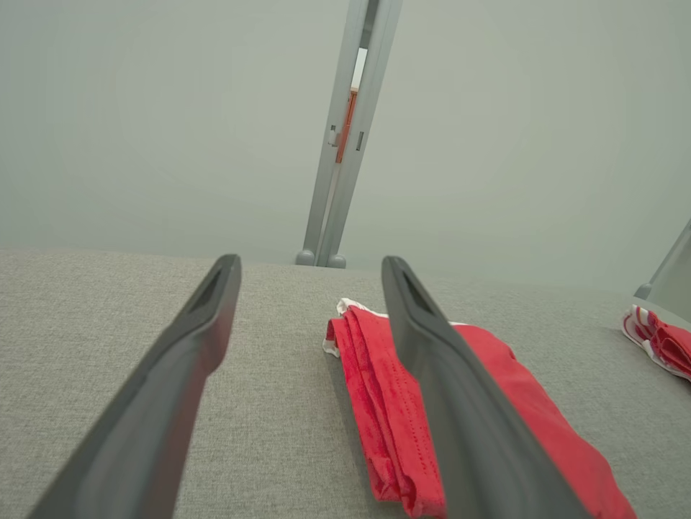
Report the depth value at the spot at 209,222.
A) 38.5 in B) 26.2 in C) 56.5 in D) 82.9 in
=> B)
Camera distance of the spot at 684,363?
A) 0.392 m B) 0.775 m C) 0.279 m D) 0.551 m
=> A)
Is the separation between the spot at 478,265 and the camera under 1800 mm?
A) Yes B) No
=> A)
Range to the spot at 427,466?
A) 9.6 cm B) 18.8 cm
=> B)
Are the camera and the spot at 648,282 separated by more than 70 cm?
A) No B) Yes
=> B)
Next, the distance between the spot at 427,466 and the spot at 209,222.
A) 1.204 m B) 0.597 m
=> B)
